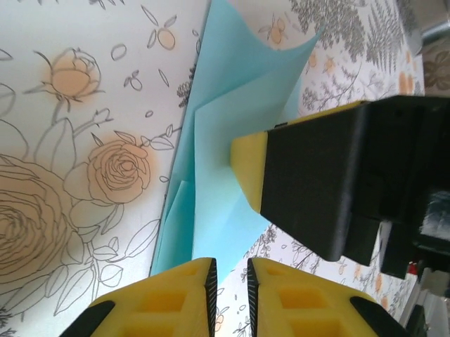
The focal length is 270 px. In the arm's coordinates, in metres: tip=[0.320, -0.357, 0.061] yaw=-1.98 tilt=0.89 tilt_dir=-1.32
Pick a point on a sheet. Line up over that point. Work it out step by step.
Sheet: at (232, 105)
Going straight down, the gripper lands at: (163, 247)
Offset right in the picture ≈ 0.043 m
Offset up in the picture ≈ 0.073 m
Picture right, in the arm's axes = (cos(yaw), sin(yaw)) = (cos(-1.98), sin(-1.98)) = (-0.398, -0.917)
Picture up, in the arm's axes = (-sin(yaw), cos(yaw)) = (0.917, -0.398)
Move = offset right × picture right + offset up × picture up = 0.043 × (-0.398, -0.917) + 0.073 × (0.917, -0.398) = (0.050, -0.068) m
Target = tip + move = (0.320, -0.357) + (0.050, -0.068) = (0.370, -0.425) m
Length of the move = √(0.050² + (-0.068)²) = 0.084 m
Already lined up (within 0.02 m)? 0.084 ≥ 0.02, so no
